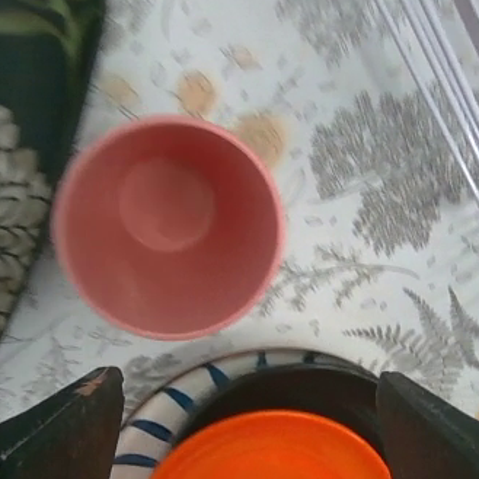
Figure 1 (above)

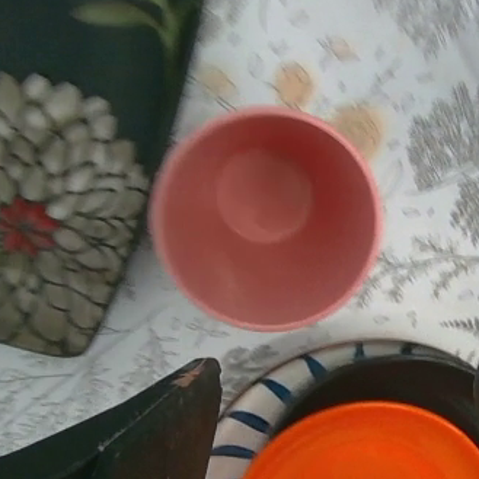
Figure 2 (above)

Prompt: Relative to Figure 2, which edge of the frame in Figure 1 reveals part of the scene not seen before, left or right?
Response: right

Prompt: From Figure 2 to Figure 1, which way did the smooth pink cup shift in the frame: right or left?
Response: left

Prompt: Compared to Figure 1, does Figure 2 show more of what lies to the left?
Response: yes

